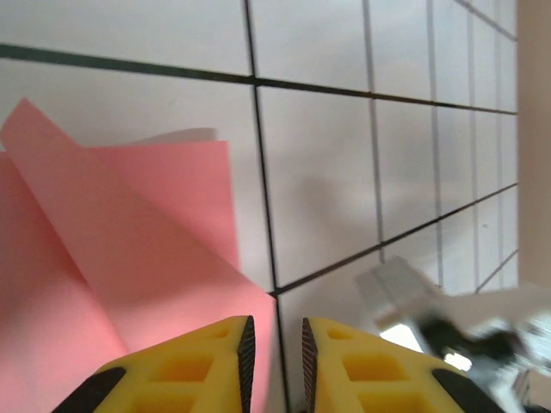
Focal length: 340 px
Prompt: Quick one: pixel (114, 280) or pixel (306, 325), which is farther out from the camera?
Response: pixel (114, 280)

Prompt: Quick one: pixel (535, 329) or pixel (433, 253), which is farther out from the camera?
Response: pixel (433, 253)

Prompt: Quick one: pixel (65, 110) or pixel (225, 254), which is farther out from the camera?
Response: pixel (225, 254)

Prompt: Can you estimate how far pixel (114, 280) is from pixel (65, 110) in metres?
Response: ~0.056 m

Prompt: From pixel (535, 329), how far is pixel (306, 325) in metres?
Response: ~0.070 m

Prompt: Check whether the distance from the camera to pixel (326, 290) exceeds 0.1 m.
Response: yes

